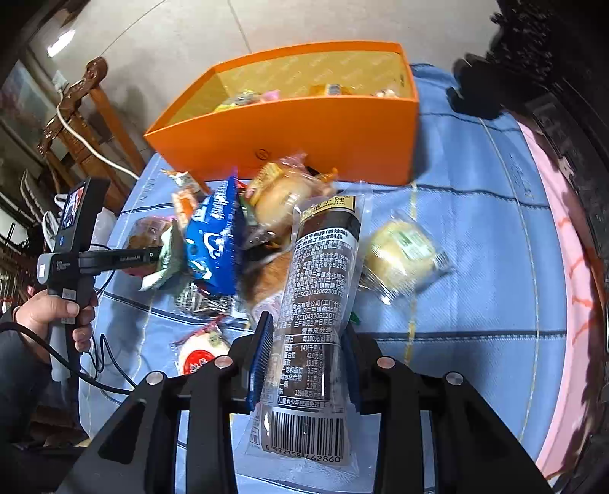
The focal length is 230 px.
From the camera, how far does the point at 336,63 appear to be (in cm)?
27.9

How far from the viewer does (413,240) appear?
178 mm

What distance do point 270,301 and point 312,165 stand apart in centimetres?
15.8

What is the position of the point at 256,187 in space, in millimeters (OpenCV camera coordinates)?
(-44, -64, 201)

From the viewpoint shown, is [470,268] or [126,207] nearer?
[470,268]

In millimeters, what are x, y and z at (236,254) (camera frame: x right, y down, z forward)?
(-51, -3, 168)

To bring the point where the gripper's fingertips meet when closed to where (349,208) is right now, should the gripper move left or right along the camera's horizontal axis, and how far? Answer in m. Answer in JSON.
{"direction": "right", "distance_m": 0.027}

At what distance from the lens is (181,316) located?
24.1 centimetres

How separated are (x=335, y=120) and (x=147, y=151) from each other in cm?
76.7

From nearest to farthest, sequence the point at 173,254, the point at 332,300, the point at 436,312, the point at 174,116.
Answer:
the point at 332,300, the point at 436,312, the point at 173,254, the point at 174,116

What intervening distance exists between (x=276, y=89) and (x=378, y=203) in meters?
0.304

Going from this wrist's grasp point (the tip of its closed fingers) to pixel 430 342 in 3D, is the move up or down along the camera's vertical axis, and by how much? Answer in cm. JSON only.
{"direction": "down", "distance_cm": 3.8}

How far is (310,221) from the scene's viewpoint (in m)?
0.145

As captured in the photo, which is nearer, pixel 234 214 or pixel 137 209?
pixel 234 214

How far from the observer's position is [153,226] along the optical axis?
0.879 feet

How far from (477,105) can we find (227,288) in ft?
1.492

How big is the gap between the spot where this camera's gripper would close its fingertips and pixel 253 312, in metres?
0.063

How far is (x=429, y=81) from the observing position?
30.5 cm

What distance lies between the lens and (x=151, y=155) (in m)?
0.636

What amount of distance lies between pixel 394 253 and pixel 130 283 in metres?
0.354

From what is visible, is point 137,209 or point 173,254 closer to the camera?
point 173,254

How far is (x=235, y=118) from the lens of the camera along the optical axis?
0.197 m

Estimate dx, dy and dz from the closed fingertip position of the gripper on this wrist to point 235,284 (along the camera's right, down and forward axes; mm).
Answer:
(-52, -18, 34)

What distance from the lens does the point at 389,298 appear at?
0.663 ft

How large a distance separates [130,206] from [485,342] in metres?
0.585

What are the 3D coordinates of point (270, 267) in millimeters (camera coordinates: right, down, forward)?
(-30, 8, 200)

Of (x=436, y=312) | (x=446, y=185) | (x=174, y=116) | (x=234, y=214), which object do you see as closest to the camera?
(x=234, y=214)
